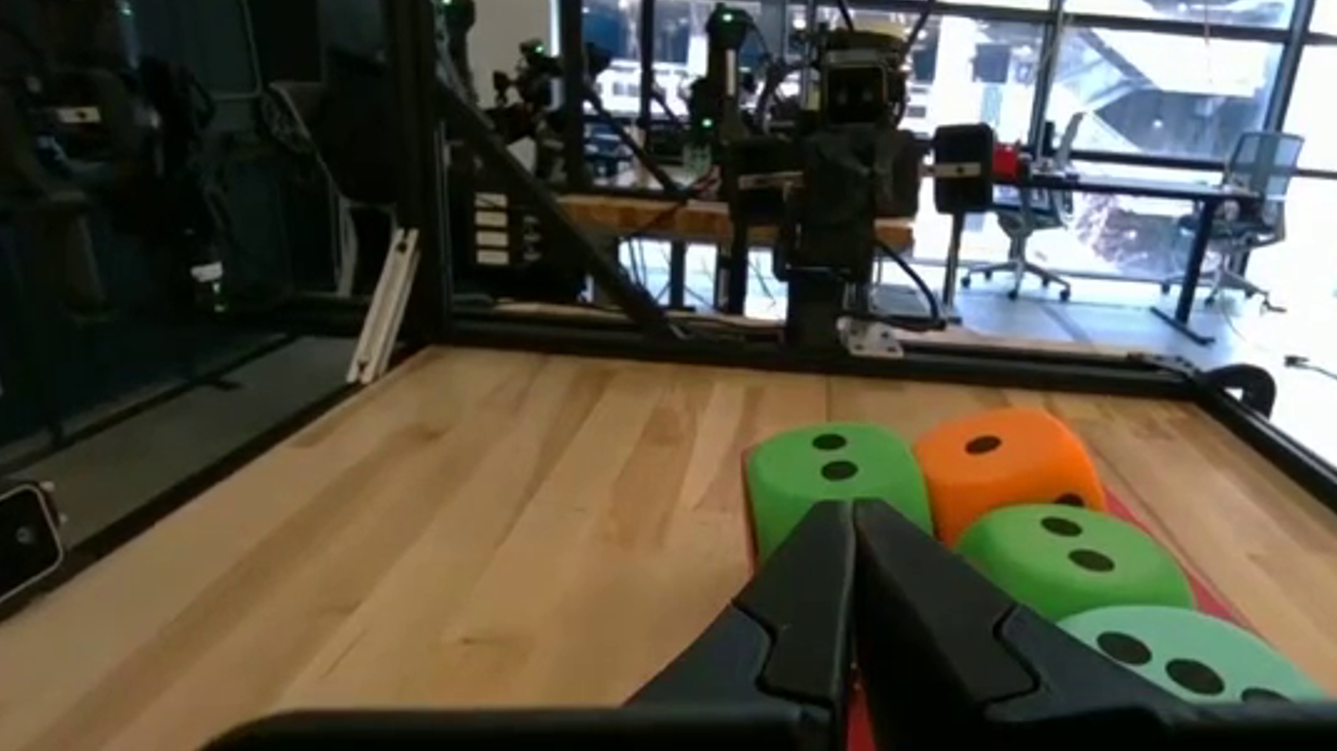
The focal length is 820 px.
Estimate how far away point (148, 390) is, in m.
2.534
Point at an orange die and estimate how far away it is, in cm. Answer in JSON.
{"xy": [1001, 460], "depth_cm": 36.0}
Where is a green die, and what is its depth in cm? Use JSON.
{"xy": [819, 462], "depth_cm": 36.5}
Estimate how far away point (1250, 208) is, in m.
4.443
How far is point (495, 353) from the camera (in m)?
0.756
